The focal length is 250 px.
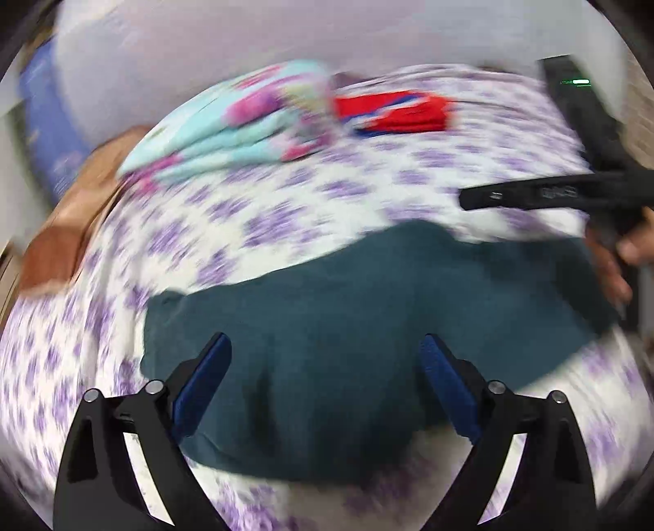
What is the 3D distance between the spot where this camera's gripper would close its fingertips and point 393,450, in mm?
89

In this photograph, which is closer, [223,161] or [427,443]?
[427,443]

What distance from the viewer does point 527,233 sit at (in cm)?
23.0

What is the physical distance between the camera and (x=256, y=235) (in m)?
0.269

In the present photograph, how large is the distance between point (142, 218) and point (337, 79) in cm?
64.1

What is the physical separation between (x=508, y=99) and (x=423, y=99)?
307 millimetres

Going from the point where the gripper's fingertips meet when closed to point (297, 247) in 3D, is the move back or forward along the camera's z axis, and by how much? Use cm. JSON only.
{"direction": "forward", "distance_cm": 11.4}

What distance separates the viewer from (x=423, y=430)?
12.7cm

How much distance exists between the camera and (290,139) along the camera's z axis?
342mm

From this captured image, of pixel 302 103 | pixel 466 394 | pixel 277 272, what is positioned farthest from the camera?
pixel 302 103

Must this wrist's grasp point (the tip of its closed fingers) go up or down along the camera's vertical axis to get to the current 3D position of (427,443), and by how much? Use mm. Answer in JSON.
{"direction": "down", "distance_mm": 77}

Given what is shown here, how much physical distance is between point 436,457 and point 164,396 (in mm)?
158

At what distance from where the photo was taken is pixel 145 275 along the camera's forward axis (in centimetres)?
25.4

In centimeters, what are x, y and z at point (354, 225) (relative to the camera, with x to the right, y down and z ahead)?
(3.0, -4.5, 25.2)

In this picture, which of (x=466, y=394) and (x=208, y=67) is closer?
(x=466, y=394)

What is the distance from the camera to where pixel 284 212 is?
0.932 feet

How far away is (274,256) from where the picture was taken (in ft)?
0.805

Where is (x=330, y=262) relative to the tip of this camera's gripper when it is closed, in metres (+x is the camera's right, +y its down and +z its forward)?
(0.004, -0.040, 0.078)

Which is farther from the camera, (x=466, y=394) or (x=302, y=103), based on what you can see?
(x=302, y=103)

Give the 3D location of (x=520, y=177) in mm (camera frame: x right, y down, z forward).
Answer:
(320, -151, 299)

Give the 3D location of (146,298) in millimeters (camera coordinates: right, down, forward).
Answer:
(-202, 34, 231)

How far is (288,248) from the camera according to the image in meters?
0.247

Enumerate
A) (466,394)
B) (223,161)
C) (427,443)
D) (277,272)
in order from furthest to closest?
(223,161) > (277,272) > (427,443) > (466,394)

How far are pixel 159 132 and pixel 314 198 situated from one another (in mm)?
385

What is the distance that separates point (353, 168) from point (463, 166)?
0.178 meters

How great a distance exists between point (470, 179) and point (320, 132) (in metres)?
0.235

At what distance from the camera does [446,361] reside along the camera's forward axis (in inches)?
3.43
